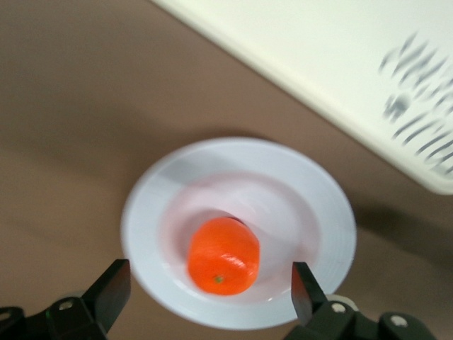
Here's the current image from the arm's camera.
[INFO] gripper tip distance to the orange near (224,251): 7.4 cm
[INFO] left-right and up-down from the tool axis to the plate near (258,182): right by 3.8 cm; up by 4.5 cm
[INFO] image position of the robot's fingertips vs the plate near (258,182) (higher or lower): lower
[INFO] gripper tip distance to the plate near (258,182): 11.6 cm
